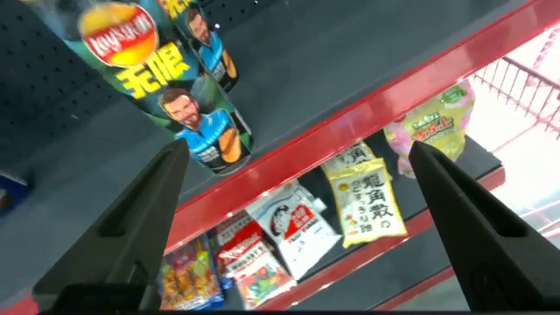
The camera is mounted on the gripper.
what depth is the white snack bag at pixel (286, 215) at
Give it in mm.
Around 672 millimeters
Quick check: the yellow snack bag at pixel (370, 218) wider than 200 millimeters? Return a boolean.
False
what is distance of the can at pixel (123, 35) to the camera
Give it in mm.
Around 180 millimeters
